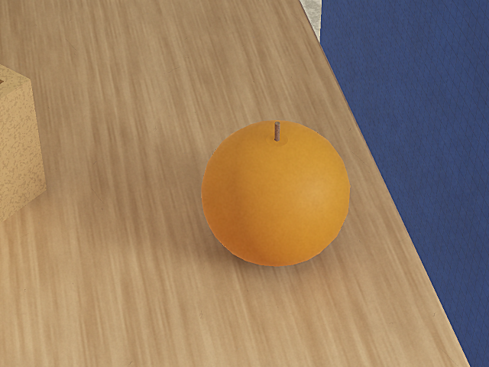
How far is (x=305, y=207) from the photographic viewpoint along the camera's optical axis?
1.813ft

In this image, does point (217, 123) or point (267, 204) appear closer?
point (267, 204)

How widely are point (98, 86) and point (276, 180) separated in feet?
0.670

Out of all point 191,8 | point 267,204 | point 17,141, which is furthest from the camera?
point 191,8

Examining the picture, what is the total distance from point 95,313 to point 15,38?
255 millimetres

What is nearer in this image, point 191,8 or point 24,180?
point 24,180

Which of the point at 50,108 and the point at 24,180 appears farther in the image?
the point at 50,108

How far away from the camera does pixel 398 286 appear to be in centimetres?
58.6

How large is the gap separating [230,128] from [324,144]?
12.3 cm

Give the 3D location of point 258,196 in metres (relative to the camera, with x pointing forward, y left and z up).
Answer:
(0.551, -0.007, -0.006)

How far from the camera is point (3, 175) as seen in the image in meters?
0.606

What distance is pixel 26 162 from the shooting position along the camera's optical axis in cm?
61.7

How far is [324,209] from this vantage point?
558 millimetres

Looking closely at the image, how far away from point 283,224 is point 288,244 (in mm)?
12

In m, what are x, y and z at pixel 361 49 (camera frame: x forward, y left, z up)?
(1.528, -0.155, 0.178)

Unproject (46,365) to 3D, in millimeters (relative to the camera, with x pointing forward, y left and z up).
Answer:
(546, 93, -86)

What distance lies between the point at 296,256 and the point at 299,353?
4.8cm

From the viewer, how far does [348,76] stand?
161.6cm

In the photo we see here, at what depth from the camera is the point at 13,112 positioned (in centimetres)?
59.2

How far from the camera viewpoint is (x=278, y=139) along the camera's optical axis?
56.3cm

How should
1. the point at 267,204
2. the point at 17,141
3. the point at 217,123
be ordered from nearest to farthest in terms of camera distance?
the point at 267,204, the point at 17,141, the point at 217,123

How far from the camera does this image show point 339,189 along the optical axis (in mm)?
566

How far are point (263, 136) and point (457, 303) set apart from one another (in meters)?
0.771
